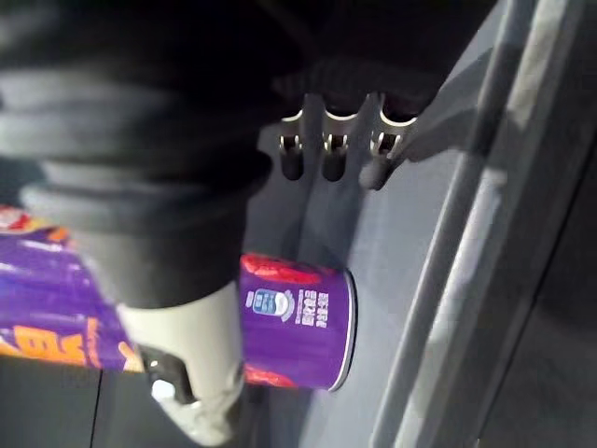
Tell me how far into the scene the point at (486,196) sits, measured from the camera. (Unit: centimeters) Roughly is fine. 8
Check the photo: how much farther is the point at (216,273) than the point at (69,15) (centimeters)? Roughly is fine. 3
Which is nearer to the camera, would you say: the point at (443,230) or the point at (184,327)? point at (184,327)
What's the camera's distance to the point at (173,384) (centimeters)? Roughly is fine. 7
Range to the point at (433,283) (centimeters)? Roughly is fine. 9
